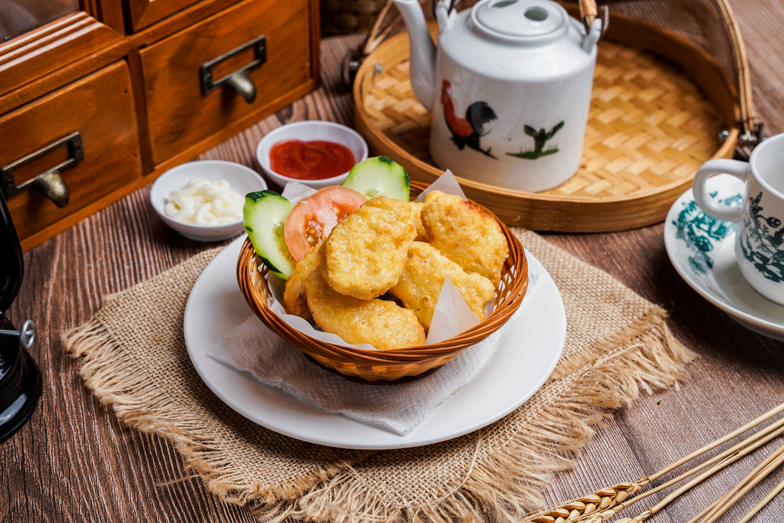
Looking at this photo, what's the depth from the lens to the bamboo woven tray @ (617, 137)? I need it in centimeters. 93.1
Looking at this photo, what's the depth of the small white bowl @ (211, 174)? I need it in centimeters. 86.4
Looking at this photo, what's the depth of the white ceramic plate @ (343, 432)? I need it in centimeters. 63.9
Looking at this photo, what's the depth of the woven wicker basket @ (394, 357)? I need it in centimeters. 61.0
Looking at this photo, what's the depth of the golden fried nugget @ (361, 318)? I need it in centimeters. 64.6
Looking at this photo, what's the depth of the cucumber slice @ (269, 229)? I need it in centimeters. 68.2
